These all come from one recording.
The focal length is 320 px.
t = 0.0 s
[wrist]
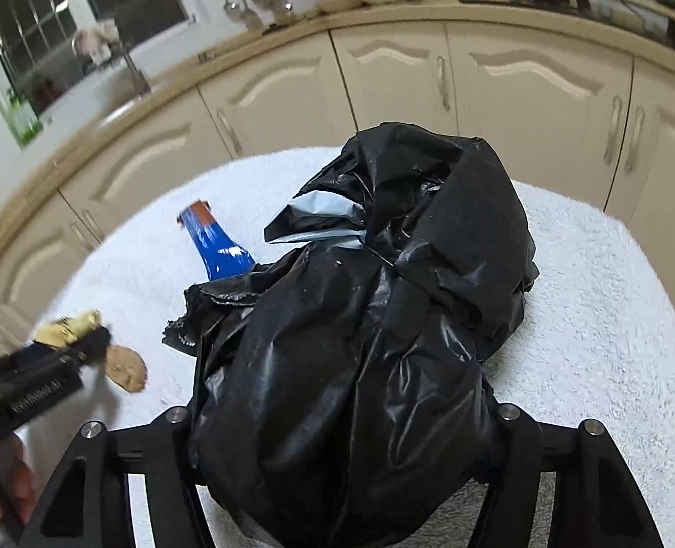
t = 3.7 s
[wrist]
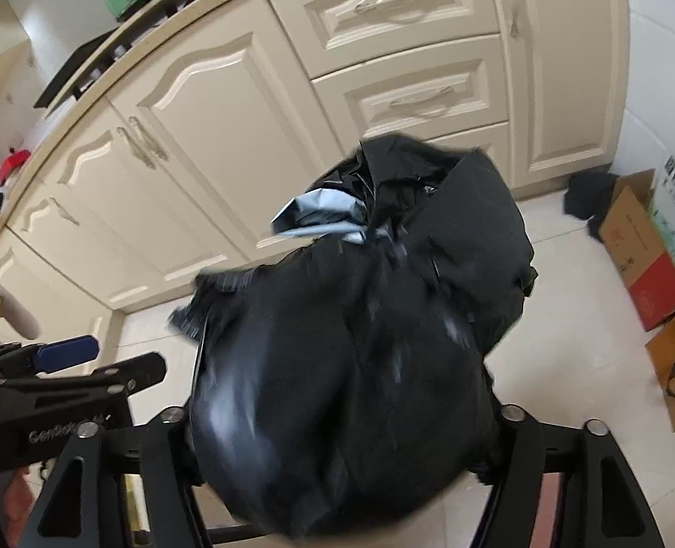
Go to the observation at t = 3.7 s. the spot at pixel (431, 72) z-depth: 498 mm
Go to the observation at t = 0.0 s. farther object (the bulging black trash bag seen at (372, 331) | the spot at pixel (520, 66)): The spot at pixel (520, 66)
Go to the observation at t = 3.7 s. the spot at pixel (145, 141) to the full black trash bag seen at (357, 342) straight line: 729 mm
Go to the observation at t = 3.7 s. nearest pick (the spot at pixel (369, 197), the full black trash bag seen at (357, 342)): The full black trash bag seen at (357, 342)
